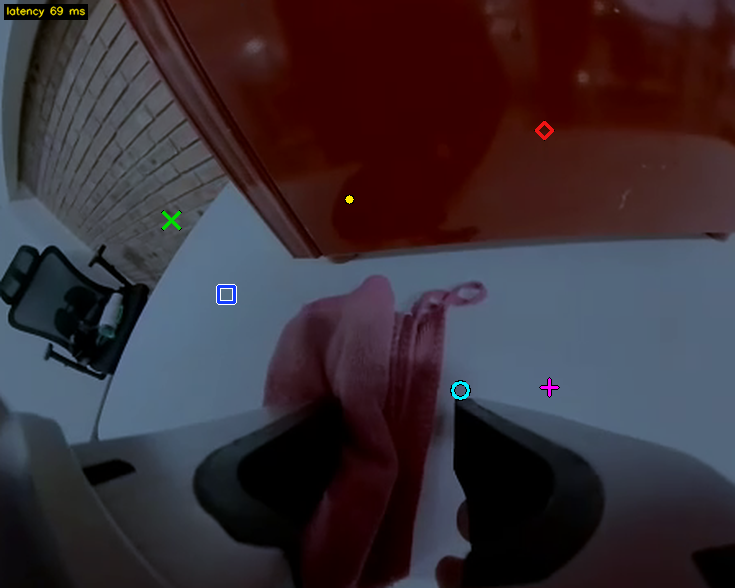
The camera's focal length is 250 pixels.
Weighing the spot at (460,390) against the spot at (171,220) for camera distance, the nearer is the spot at (460,390).
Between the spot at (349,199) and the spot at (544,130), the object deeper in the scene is the spot at (349,199).
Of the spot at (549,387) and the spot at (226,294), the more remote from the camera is the spot at (226,294).
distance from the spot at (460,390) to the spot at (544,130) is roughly 118 millimeters
